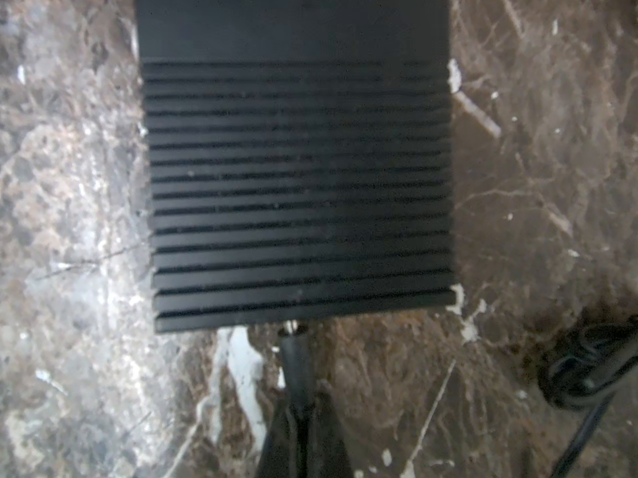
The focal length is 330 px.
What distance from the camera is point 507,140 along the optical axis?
106 mm

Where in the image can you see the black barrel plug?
(294, 356)

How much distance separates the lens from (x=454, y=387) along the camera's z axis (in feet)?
0.36

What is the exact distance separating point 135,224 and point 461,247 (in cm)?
9.6

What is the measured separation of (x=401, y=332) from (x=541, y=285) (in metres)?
0.05

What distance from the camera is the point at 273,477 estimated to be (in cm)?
6.6

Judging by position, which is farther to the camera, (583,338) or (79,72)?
(583,338)

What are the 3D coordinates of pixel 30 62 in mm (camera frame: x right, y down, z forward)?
(-74, -42, 80)

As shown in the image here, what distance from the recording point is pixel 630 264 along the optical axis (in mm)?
119

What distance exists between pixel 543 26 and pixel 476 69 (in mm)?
26

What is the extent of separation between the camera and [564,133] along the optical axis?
11.0cm

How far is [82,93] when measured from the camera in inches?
3.28

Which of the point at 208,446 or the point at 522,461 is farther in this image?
the point at 522,461

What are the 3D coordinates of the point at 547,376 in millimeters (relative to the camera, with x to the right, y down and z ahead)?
(70, 40, 108)

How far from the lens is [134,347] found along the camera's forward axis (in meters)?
0.09

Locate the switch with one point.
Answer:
(297,160)

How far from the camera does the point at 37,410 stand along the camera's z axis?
0.09 meters

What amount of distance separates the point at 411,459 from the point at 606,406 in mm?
71
